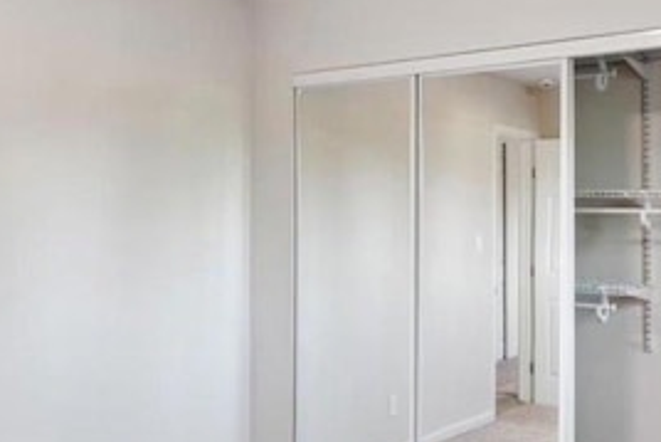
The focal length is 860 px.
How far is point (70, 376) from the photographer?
3.24 metres

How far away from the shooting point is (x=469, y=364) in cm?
370

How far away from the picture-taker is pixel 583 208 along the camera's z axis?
3.80m

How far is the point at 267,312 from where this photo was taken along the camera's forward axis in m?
4.06

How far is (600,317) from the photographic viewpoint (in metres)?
3.78

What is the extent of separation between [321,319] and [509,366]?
0.87 metres

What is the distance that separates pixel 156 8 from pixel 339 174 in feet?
3.53

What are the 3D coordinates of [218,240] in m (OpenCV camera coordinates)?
(-0.52, 0.09, 3.93)

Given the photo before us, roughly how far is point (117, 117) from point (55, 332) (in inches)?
34.8

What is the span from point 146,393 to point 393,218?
128cm

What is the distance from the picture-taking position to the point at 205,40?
3.85 m

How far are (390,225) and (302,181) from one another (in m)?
0.49

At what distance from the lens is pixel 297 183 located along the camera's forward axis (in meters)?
3.97

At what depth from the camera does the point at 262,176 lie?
4.07m

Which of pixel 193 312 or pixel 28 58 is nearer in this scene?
pixel 28 58

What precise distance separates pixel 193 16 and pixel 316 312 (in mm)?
1446

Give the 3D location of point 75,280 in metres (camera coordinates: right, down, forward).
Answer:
(-0.98, 0.23, 3.25)

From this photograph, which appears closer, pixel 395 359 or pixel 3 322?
pixel 3 322

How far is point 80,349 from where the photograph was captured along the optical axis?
3.28 meters

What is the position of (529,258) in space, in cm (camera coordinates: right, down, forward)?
(79, 15, 349)
